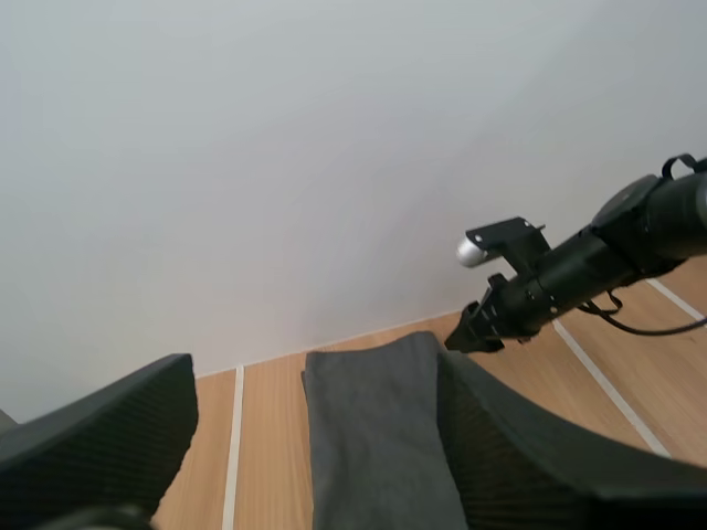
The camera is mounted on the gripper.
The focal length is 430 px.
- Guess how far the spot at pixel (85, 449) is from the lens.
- 7 cm or so.
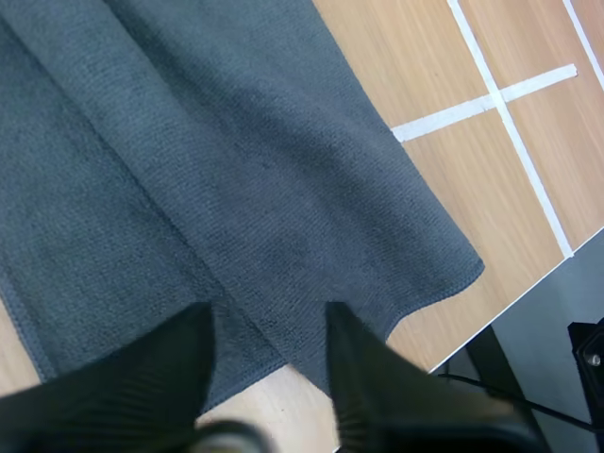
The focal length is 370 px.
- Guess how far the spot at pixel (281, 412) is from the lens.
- 19 cm or so.
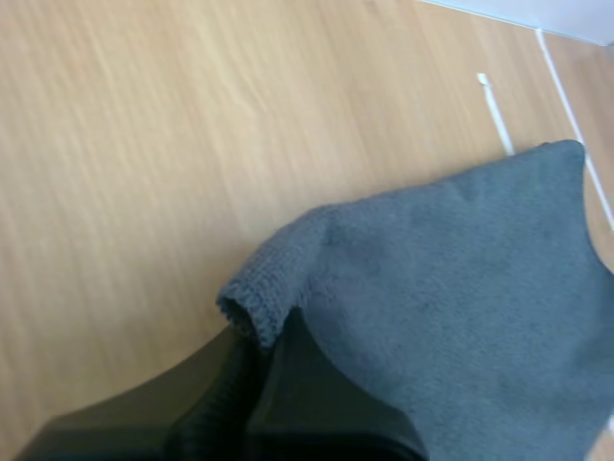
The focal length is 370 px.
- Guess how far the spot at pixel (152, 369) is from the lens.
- 12 cm or so.
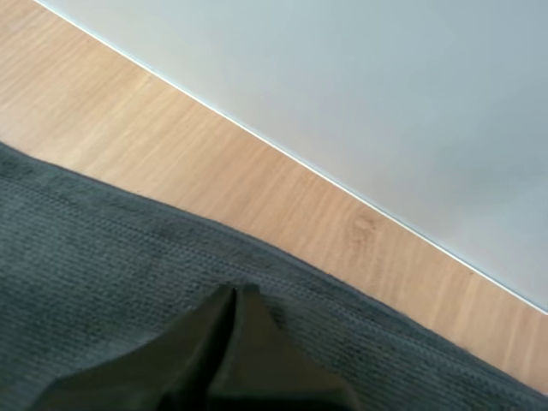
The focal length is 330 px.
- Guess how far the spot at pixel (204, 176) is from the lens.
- 15 cm or so.
